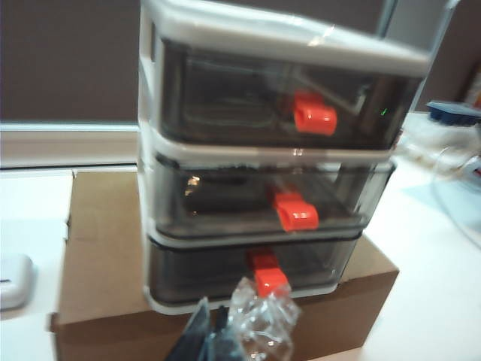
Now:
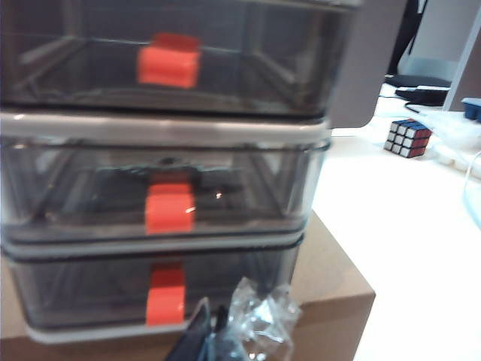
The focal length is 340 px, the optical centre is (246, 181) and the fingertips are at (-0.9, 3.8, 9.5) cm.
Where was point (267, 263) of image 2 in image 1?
[324, 251]
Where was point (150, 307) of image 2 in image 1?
[257, 283]
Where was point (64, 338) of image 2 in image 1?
[183, 311]
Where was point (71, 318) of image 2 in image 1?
[190, 294]
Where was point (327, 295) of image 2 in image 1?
[364, 273]
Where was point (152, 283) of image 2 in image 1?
[256, 265]
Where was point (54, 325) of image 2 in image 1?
[179, 300]
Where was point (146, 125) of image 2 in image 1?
[284, 155]
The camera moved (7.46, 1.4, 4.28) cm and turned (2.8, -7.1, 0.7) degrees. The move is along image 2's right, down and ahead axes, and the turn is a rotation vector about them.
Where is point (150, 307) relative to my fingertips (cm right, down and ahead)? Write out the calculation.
Same point in image 1: (257, 283)
Lens distortion: small
Corrected for the turn = (257, 283) rotated by (-2.8, 7.1, -0.7) degrees = (301, 302)
Disparity in x = 301 - 150 = 151 px
Pixels from centre = 301 - 246 = 55 px
Depth = (focal length * move right - pixels from centre * move ahead) / disparity = (340 * 7.46 - 55 * 4.28) / 151 = (2536.4 - 235.4) / 151 = 2301 / 151 = 15.2 cm
Right of the camera = (x - centre x) * depth / focal length = (150 - 246) * 15.2 / 340 = -4.3 cm
Down from the camera = (y - centre y) * depth / focal length = (307 - 181) * 15.2 / 340 = 5.6 cm
Offset = (right, down, depth) - fingertips = (-4.3, 5.6, 15.2) - (-0.9, 3.8, 9.5) = (-3.4, 1.8, 5.7) cm
Between the fingers? no
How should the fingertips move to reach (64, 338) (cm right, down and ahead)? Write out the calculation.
Same point in image 1: (183, 311)
Lens distortion: small
Corrected for the turn = (183, 311) rotated by (-2.8, 7.1, -0.7) degrees = (227, 329)
Disparity in x = 227 - 64 = 163 px
Pixels from centre = 227 - 246 = -19 px
Depth = (focal length * move right - pixels from centre * move ahead) / disparity = (340 * 7.46 - (-19) * 4.28) / 163 = (2536.4 - (-81.32)) / 163 = 2617.72 / 163 = 16.1 cm
Right of the camera = (x - centre x) * depth / focal length = (64 - 246) * 16.1 / 340 = -8.6 cm
Down from the camera = (y - centre y) * depth / focal length = (338 - 181) * 16.1 / 340 = 7.4 cm
Offset = (right, down, depth) - fingertips = (-8.6, 7.4, 16.1) - (-0.9, 3.8, 9.5) = (-7.7, 3.6, 6.6) cm
Between the fingers? no
